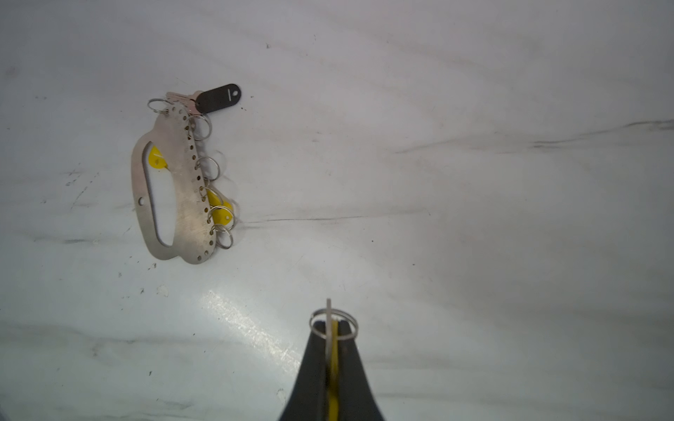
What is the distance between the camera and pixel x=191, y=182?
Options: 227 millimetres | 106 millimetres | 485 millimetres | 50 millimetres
227 millimetres
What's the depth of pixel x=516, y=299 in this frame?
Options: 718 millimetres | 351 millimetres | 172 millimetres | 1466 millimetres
172 millimetres
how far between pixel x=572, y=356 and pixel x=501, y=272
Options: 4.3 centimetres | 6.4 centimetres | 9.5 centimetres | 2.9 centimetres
6.4 centimetres
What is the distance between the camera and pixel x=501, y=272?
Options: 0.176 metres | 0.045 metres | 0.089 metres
0.176 metres
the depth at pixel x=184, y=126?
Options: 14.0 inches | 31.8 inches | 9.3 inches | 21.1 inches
9.3 inches
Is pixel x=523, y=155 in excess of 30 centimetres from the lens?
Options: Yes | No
No
